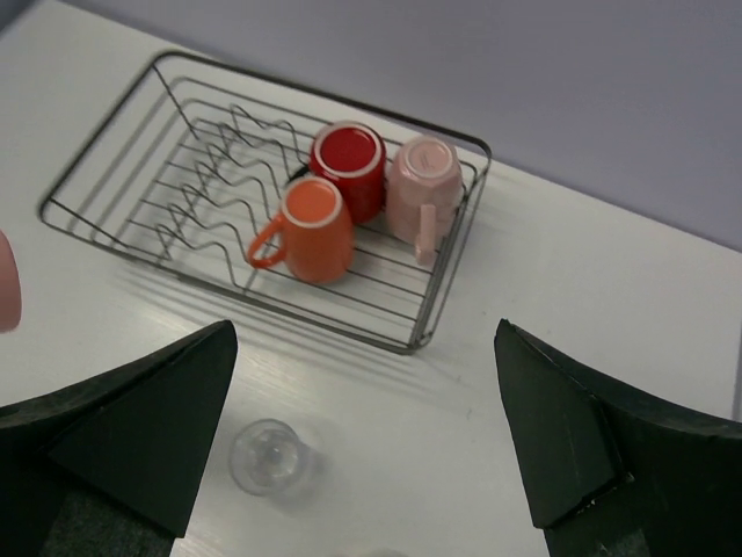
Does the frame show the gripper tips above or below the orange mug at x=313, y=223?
below

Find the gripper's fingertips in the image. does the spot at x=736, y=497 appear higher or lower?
lower

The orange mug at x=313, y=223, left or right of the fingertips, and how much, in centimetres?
5.9 cm to the left

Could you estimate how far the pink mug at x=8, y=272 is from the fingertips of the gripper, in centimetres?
21.8 cm

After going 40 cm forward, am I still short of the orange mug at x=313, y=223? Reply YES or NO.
NO

